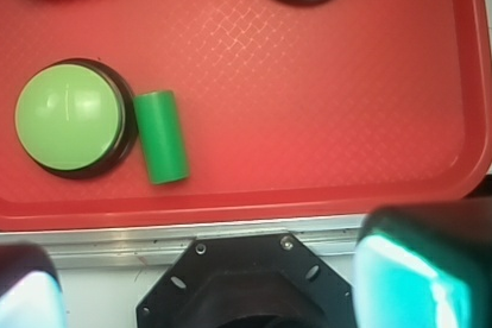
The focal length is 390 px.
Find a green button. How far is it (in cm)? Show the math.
Position in the image: (68, 106)
Edges: (30, 155), (105, 80)
Size in the image = √((105 − 30)² + (155 − 80)²) = 106 px
Real size ≈ 6.9 cm
Depth = focal length × real size / size in the image = 390 × 6.9 / 106 = 25.4 cm
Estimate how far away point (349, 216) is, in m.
0.279
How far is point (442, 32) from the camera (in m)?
0.292
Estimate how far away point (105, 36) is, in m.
0.286
